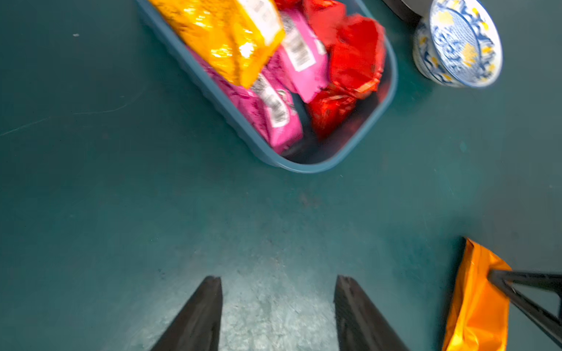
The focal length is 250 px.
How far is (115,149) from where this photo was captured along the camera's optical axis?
20.0 cm

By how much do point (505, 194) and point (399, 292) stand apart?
22.4 cm

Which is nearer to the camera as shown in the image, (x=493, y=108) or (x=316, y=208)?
(x=316, y=208)

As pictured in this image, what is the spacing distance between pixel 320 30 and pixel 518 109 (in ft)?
1.31

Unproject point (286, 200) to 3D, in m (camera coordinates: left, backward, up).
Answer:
(-0.005, -0.244, -0.022)

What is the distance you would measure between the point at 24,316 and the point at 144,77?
0.18m

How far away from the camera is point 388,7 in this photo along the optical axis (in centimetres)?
31.4

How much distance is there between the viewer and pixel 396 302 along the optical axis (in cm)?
27.4

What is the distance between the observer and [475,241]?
1.058 ft

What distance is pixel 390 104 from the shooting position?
0.984 feet

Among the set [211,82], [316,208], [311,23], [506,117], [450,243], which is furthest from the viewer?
[506,117]

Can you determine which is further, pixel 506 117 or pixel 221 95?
pixel 506 117

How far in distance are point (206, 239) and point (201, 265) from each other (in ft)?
0.07

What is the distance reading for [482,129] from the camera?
0.35 m

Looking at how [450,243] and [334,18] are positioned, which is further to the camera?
[450,243]

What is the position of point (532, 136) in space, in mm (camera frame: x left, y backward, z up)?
(-404, -391, 60)

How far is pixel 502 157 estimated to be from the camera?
0.36 meters

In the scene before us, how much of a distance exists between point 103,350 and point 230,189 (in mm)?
140

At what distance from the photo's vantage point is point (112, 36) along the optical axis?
0.20 meters

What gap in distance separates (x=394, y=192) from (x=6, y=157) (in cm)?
35.1

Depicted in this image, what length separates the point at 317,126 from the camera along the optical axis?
9.52 inches

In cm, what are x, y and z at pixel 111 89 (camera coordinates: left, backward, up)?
(14.3, -20.2, 6.9)

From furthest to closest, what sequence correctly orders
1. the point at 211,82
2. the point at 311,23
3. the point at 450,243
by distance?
the point at 450,243, the point at 311,23, the point at 211,82
